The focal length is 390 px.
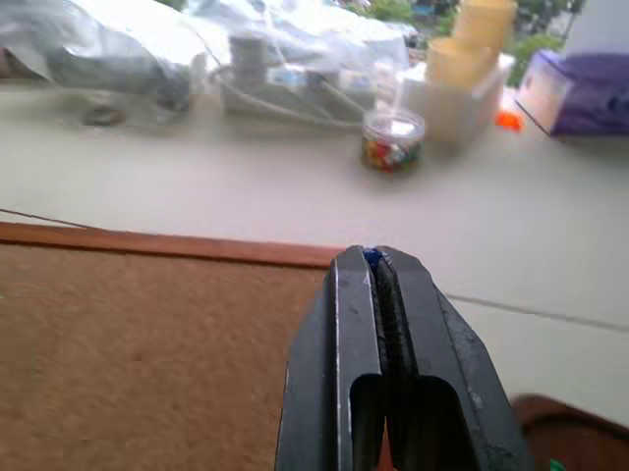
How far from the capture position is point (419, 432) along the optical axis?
0.061m

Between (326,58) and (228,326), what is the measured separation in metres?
0.288

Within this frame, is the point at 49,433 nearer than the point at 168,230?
Yes

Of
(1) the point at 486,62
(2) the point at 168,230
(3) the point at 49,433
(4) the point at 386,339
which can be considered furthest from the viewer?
(1) the point at 486,62

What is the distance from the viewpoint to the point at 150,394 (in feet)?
0.631

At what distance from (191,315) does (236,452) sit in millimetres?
88

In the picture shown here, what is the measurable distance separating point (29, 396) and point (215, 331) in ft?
0.314

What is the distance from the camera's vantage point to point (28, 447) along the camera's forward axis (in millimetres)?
173

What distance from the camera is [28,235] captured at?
0.276m

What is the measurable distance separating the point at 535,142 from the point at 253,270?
0.345 meters

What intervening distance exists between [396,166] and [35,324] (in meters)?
0.296

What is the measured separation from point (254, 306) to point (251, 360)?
0.038 metres

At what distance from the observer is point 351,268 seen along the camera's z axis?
80 millimetres

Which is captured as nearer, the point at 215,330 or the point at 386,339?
the point at 386,339

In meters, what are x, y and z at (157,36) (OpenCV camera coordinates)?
(-0.157, -0.206, 0.392)

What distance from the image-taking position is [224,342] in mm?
217

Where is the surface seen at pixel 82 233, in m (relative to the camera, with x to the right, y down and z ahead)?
(-0.165, -0.002, 0.277)

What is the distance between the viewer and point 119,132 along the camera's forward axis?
0.387m

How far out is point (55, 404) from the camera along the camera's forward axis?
18.8cm

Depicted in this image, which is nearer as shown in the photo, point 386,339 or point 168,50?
point 386,339

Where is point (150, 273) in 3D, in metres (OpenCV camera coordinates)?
(-0.107, 0.025, 0.258)

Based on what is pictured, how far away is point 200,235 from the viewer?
0.263 m

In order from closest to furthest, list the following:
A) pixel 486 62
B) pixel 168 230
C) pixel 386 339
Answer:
pixel 386 339 < pixel 168 230 < pixel 486 62
